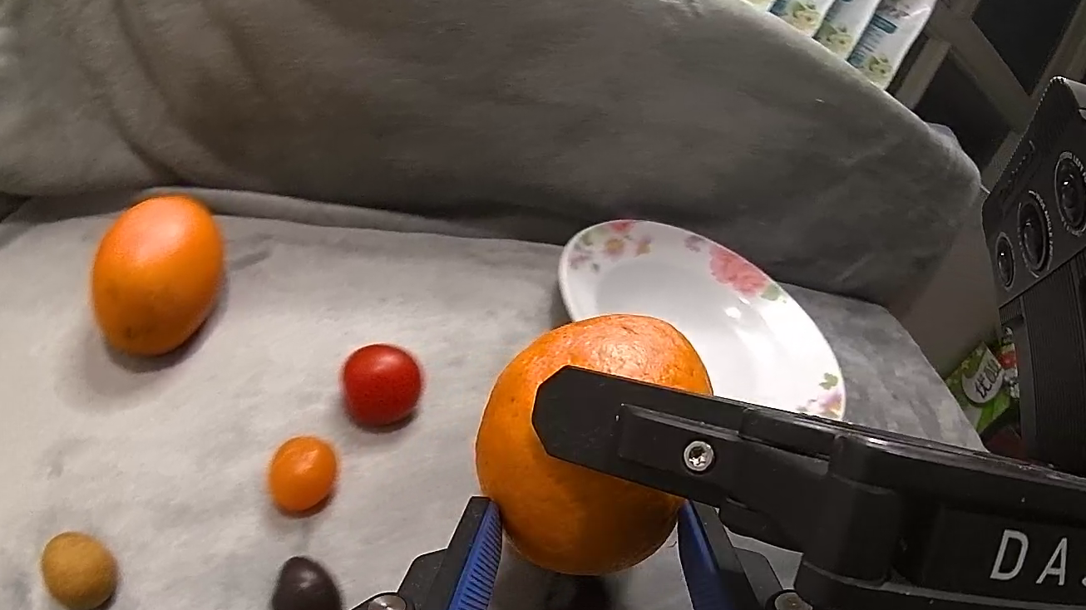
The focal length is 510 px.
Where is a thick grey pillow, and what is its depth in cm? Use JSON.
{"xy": [402, 41], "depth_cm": 19.6}
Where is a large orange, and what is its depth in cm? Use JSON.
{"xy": [573, 514], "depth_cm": 10.9}
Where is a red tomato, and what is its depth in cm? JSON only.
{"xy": [382, 384], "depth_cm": 17.8}
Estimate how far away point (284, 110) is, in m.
0.21
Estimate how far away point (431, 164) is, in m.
0.26
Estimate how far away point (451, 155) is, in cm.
25.5
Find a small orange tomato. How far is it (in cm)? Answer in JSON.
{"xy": [303, 474], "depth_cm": 14.8}
